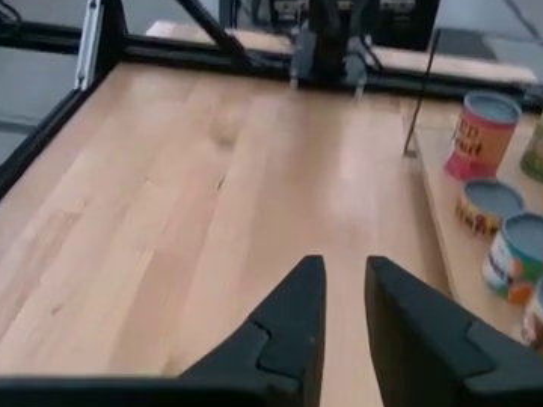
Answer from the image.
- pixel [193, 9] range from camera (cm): 76.3
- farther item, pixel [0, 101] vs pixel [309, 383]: pixel [0, 101]
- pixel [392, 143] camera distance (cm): 69.2
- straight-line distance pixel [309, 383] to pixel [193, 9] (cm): 78.4
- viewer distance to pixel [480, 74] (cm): 87.0
